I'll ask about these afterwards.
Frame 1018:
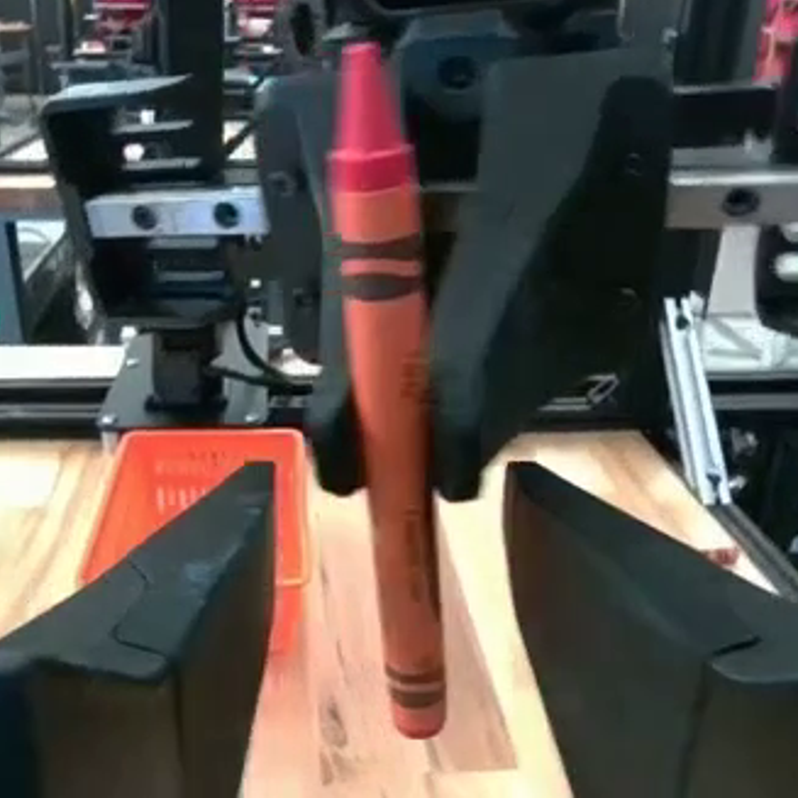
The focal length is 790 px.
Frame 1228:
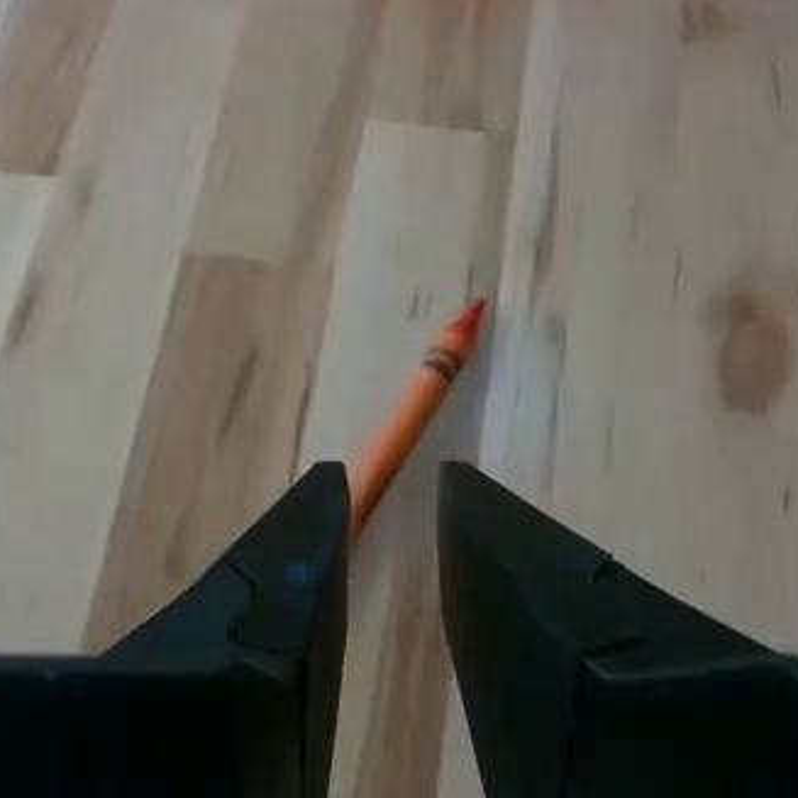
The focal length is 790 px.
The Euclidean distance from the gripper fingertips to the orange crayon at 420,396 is 3.5in.
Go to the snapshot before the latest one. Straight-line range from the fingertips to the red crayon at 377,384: 1.0in.
